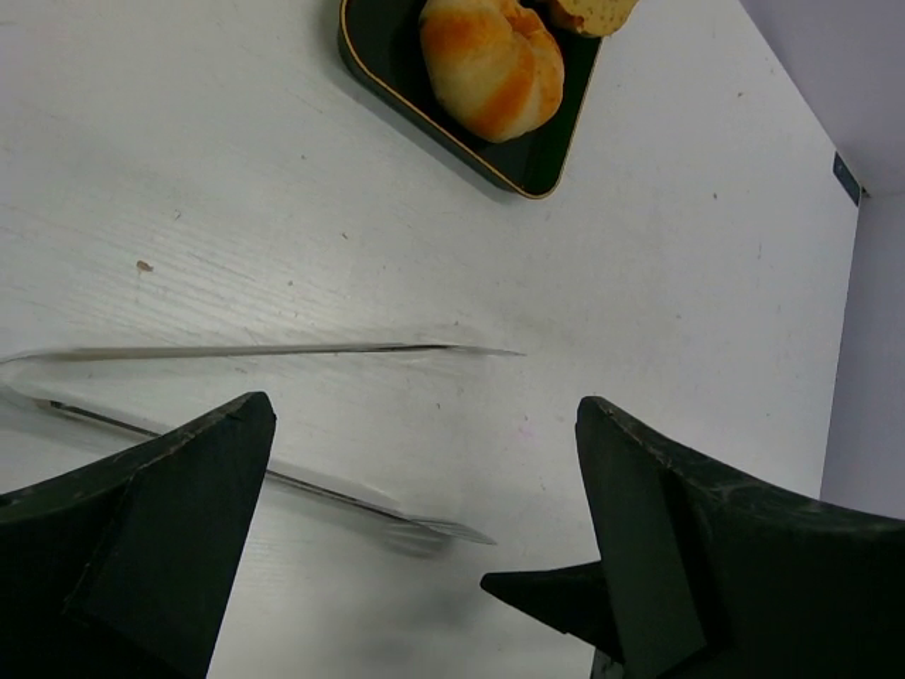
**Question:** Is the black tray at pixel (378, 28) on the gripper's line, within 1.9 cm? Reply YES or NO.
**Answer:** NO

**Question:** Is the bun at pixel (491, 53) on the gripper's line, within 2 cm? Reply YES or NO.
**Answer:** NO

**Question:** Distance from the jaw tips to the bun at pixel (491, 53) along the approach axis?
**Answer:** 250 mm

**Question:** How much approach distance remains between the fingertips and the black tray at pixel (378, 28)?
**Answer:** 267 mm

